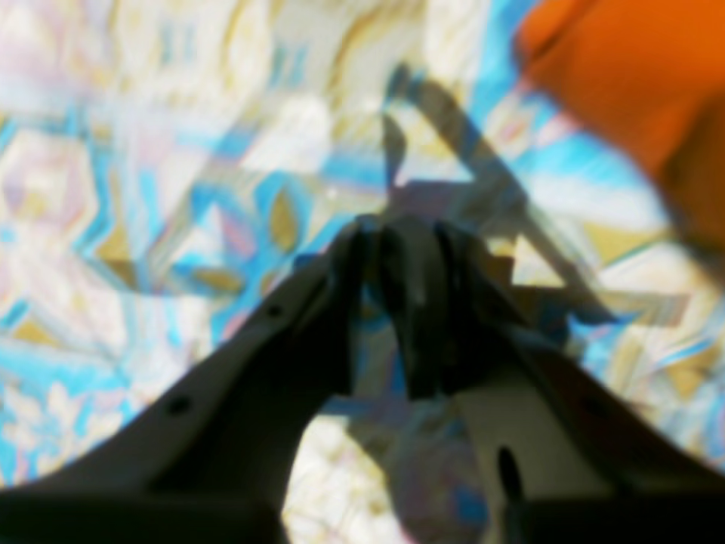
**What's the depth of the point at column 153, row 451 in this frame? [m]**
The depth is 0.057 m.

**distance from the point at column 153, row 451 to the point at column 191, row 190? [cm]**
Best guess: 7.1 cm.

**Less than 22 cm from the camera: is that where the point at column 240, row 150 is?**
yep

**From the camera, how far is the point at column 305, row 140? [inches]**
Somewhere near 3.9 in.

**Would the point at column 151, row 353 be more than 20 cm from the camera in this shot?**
nope

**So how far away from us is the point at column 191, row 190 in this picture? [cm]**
11.0 cm.

